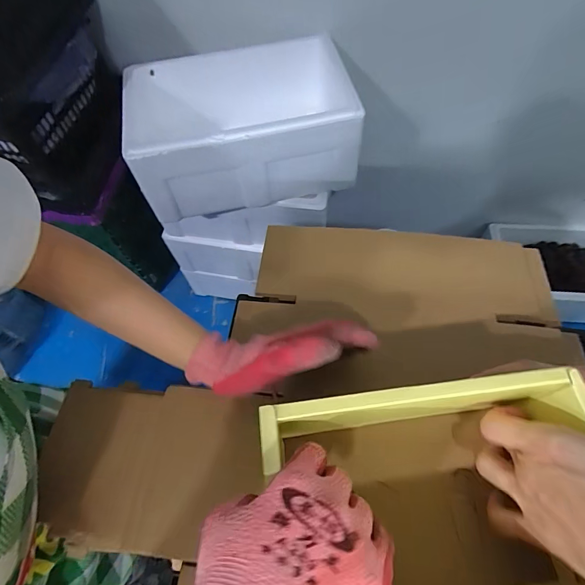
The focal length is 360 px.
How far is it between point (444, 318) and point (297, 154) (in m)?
0.497

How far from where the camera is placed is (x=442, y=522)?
0.301 meters

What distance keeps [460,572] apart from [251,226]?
2.737 ft

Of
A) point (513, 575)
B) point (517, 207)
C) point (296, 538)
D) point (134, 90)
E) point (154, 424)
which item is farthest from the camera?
point (517, 207)

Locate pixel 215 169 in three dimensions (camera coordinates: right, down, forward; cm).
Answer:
(-15.7, -25.2, 74.4)

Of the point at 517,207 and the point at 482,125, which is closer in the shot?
the point at 482,125

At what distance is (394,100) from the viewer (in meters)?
1.025

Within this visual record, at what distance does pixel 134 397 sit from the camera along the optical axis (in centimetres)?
36.5

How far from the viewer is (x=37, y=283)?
1.015 ft

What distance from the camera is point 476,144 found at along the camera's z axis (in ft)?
3.810

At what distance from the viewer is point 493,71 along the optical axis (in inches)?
36.33

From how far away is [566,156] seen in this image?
3.654ft

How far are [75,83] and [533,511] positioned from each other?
1059 millimetres

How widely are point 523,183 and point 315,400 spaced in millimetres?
1331

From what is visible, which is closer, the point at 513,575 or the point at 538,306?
the point at 513,575

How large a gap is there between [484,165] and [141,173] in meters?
1.088

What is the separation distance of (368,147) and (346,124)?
0.562 meters

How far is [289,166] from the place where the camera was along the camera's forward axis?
2.539ft

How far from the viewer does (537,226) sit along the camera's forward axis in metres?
1.332

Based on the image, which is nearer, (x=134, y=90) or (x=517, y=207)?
(x=134, y=90)

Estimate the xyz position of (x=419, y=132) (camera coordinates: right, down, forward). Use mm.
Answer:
(403, -508, 1149)

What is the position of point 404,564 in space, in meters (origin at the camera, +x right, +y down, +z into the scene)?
(0.089, 0.215, 0.286)

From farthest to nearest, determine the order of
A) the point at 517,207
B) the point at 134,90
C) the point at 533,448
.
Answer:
1. the point at 517,207
2. the point at 134,90
3. the point at 533,448
